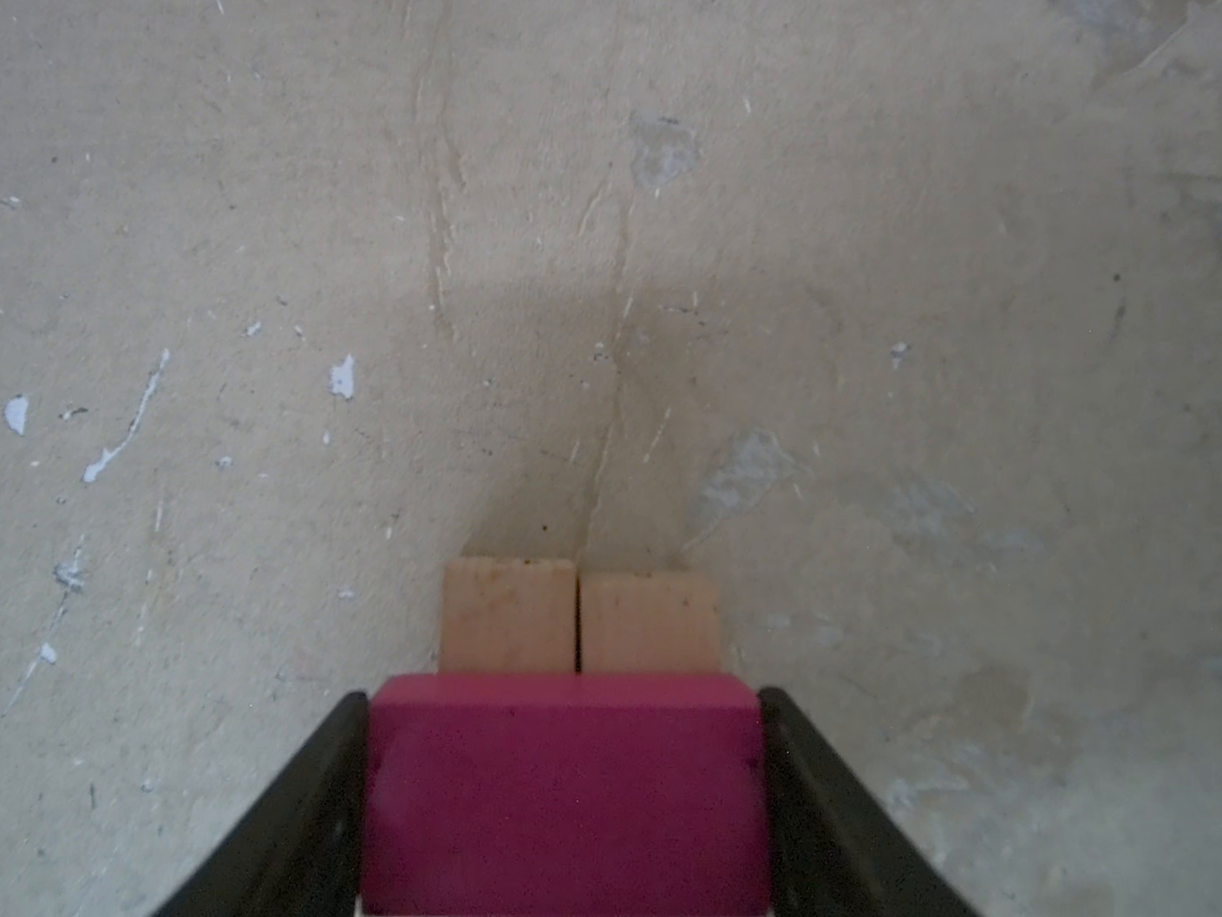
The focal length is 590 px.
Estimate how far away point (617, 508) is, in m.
0.122
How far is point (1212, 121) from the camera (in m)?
0.133
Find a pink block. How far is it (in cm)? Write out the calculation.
Position in the image: (556, 792)
Opposite edges: (366, 795), (764, 795)
Size in pixels = 764 - 366 = 398 px
Actual size ≈ 5.3 cm
Distance from the camera = focal length * actual size / size in pixels = 590 * 5.3 / 398 = 7.9 cm
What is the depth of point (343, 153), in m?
0.135
